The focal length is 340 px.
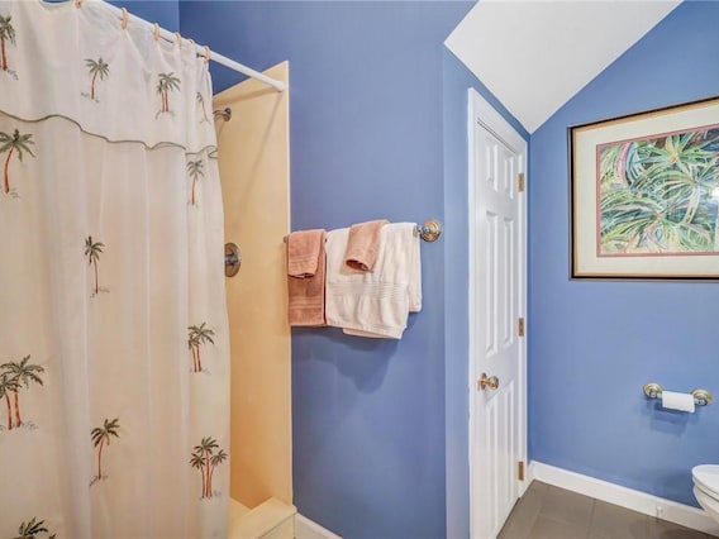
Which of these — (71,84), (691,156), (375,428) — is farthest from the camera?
(691,156)

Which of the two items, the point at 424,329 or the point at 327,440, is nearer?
the point at 424,329

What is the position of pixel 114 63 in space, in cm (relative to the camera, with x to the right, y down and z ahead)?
(-78, -65, 105)

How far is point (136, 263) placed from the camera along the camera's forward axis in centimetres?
109

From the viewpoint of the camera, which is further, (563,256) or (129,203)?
(563,256)

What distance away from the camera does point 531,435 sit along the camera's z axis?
2.06 meters

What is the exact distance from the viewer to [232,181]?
176 centimetres

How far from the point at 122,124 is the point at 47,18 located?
302 millimetres

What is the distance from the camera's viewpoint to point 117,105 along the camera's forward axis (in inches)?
41.5

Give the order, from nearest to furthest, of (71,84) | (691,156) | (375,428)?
1. (71,84)
2. (375,428)
3. (691,156)

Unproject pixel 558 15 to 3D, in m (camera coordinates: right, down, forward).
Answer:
(0.73, -0.94, 1.30)

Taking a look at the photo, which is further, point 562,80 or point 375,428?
point 562,80

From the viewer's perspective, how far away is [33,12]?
889mm

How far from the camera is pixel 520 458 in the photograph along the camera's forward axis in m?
1.91

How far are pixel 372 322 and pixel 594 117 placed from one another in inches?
64.2

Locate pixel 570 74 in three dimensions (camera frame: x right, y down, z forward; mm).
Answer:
(998, -932, 1686)

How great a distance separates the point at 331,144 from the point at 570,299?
152 cm

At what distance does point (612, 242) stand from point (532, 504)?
55.7 inches

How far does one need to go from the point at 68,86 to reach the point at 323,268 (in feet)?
3.16

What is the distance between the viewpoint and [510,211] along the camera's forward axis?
5.86 ft

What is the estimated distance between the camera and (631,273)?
1.77m

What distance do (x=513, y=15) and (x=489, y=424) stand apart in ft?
5.21

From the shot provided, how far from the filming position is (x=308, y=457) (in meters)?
1.55
